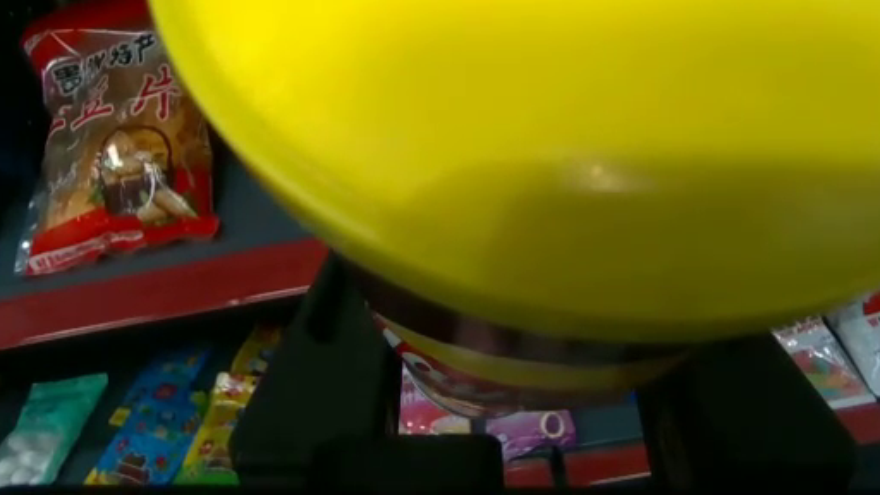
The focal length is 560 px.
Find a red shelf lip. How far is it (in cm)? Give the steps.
Pixel: (256, 274)
Endpoints: (116, 277), (125, 326)
Size in pixels = √((125 − 116)² + (326 − 277)²) = 50 px
Actual size ≈ 3.9 cm
Distance from the camera = focal length × actual size / size in pixels = 560 × 3.9 / 50 = 43.7 cm
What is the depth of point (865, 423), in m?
0.620
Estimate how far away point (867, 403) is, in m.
0.616
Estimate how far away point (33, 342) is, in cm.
45.0
